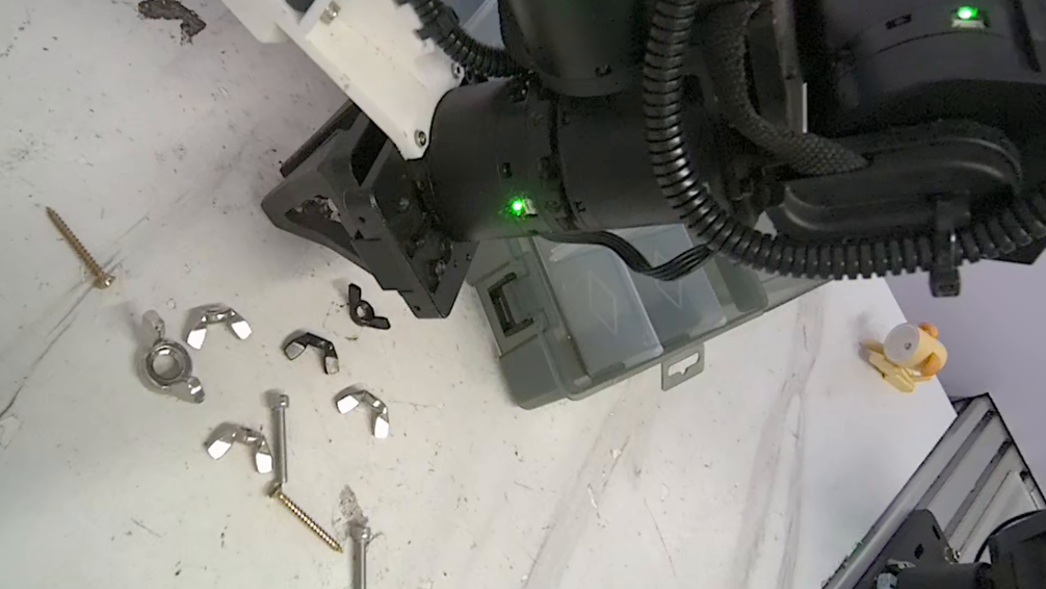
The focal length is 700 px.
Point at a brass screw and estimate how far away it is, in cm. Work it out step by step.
Pixel: (100, 280)
Edges: (46, 214), (106, 286)
Apparent size = √((106 − 46)² + (286 − 214)²) = 94 px
Physical size ≈ 3.7 cm
Distance from the camera = focal length × physical size / apparent size = 700 × 3.7 / 94 = 27.6 cm
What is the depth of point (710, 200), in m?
0.198
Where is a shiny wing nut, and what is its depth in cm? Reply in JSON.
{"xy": [356, 397], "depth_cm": 33.2}
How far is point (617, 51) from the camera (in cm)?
19.2
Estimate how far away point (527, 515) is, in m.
0.363
